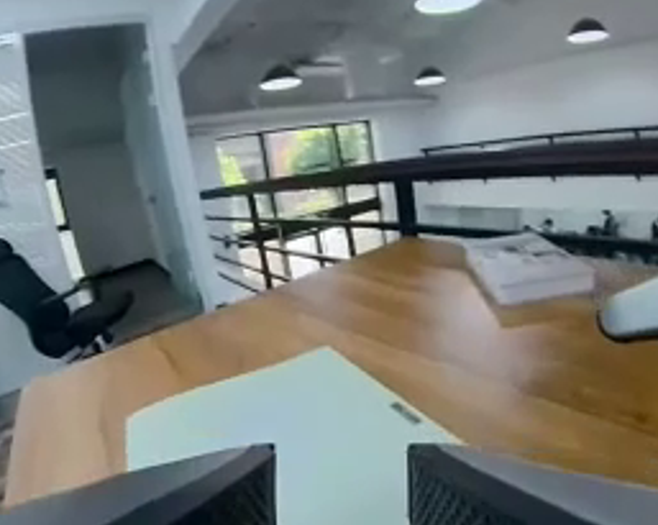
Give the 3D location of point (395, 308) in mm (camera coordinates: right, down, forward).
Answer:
(117, 82, 671)

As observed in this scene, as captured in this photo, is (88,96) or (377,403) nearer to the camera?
(377,403)

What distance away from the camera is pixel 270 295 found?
2.810ft

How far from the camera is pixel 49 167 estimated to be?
4.73 metres

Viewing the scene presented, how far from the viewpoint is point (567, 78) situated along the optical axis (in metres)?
5.31

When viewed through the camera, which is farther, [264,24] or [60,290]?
[264,24]

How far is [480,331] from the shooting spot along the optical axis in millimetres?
538

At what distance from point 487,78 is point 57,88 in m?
6.96

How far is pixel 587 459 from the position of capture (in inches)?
11.15

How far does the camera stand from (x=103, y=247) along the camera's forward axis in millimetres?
5279

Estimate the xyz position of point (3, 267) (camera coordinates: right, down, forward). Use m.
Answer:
(-1.986, 0.033, 1.991)

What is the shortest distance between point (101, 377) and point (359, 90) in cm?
567.6

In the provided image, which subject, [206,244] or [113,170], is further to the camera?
[113,170]

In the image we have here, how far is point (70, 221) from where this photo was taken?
4.97m

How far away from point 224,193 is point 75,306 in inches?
53.46

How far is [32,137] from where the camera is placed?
2.19 m

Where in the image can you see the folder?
[282, 405]

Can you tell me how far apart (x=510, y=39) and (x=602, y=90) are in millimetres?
1785
